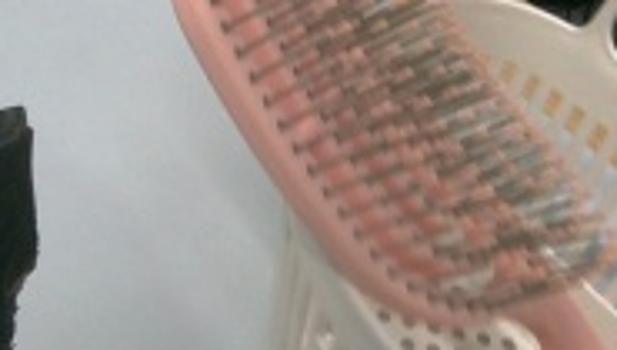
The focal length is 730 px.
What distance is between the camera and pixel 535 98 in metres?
0.219

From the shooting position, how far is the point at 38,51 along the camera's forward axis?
311 millimetres

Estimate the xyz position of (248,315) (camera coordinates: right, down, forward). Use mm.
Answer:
(-20, 46, 244)

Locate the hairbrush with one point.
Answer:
(365, 71)

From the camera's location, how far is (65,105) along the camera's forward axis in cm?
29.2

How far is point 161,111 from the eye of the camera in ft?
0.979

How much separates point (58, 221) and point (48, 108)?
5.8 cm

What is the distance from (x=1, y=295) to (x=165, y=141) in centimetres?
21.1

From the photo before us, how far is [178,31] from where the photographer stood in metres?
0.335

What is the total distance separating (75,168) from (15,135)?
0.653 ft

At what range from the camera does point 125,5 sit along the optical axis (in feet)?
1.120

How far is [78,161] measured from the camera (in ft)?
0.898

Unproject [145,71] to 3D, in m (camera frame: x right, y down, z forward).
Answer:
(-0.072, -0.046, 0.313)

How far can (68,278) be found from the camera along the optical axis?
0.241 metres
